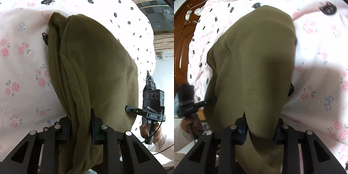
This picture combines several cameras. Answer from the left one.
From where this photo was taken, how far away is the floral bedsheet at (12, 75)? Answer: 8.5cm
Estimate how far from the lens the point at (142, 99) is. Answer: 58.5cm
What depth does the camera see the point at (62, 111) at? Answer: 14.2cm
